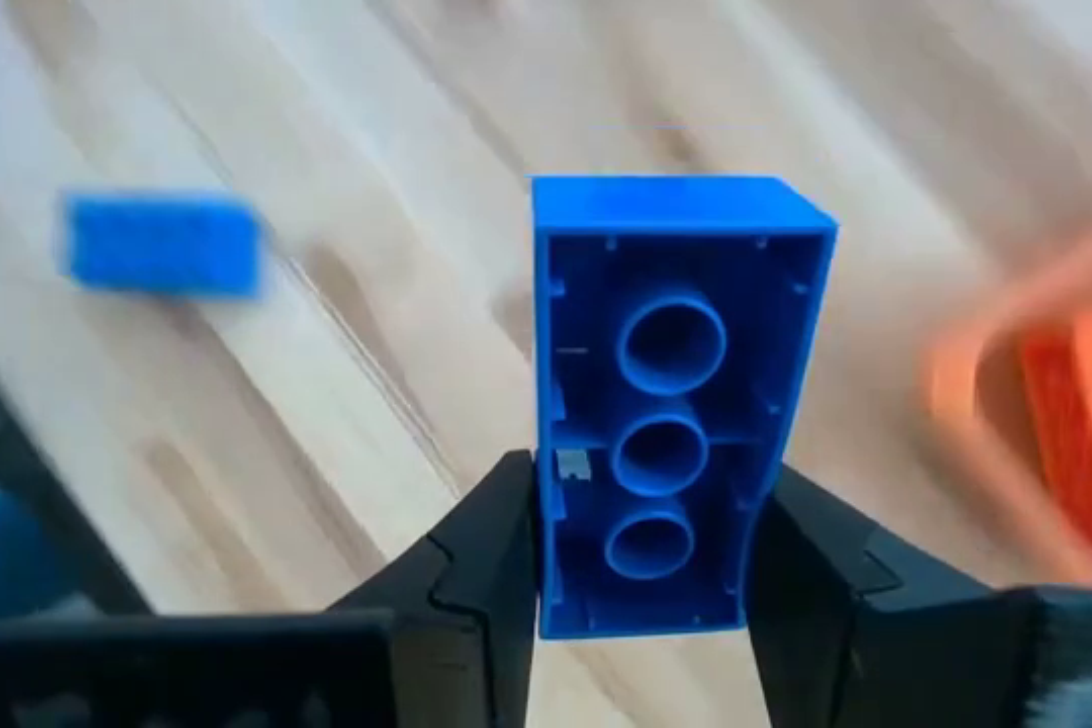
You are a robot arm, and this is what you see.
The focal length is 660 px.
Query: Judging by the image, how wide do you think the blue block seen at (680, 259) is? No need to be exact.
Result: about 3 cm
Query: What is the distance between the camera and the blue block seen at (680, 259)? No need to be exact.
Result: about 8 cm
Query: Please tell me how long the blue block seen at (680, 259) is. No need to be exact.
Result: about 6 cm
